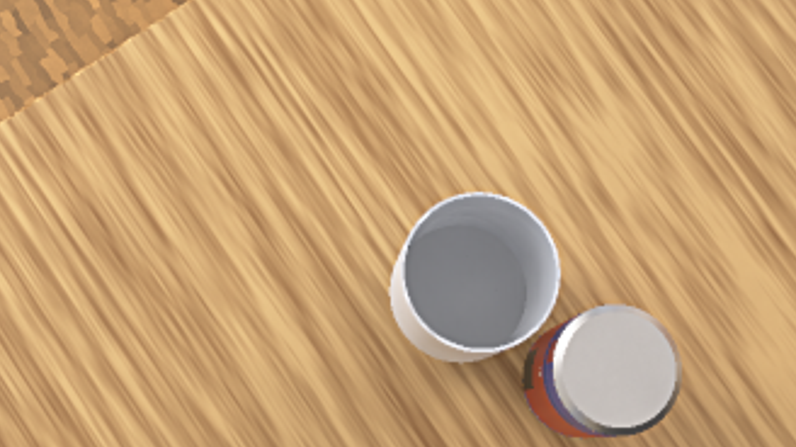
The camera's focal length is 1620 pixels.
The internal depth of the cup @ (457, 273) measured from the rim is 0.108 meters.
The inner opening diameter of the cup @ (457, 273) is 0.079 meters.
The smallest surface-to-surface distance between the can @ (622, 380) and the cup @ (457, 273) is 0.010 meters.
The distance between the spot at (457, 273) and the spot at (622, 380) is 0.153 meters.
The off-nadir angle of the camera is 9°.
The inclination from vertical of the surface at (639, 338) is 90°.
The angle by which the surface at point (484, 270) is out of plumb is 90°.
